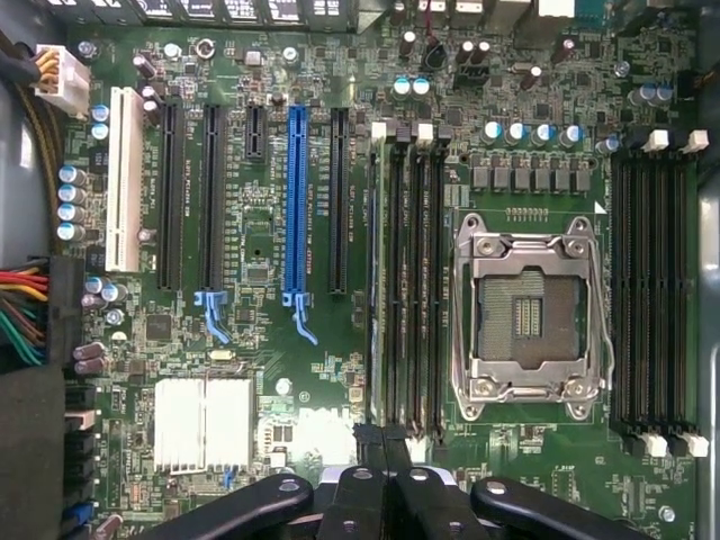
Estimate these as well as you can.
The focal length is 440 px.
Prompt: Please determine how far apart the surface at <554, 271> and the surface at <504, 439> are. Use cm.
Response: 8.7 cm.

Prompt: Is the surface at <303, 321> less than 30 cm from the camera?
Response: Yes.

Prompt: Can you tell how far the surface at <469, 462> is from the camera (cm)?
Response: 22.1 cm.

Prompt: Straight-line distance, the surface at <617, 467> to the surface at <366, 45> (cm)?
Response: 25.0 cm.

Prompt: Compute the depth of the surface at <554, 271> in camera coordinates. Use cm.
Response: 21.7 cm.

